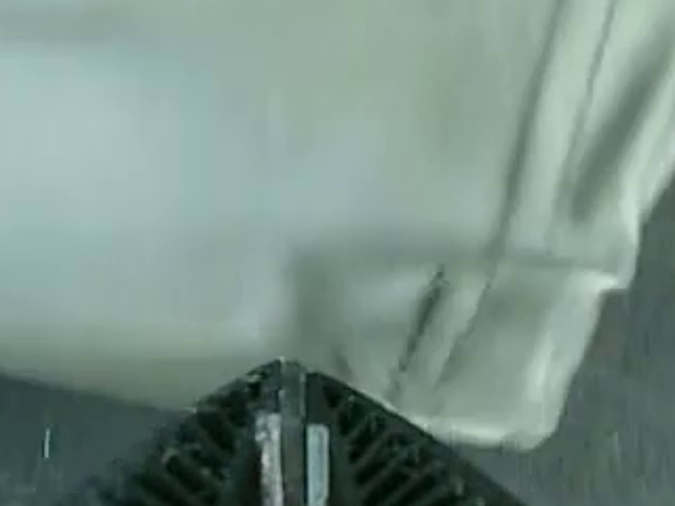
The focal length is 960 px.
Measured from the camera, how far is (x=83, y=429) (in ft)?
0.661

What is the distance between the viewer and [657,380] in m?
0.186

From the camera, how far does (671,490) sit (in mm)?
202

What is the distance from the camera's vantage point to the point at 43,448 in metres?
0.209

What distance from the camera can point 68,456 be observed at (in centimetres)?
21.0

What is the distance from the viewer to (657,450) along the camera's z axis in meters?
0.196

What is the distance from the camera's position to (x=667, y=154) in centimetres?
16.1

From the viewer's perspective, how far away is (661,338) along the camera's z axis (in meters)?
0.181
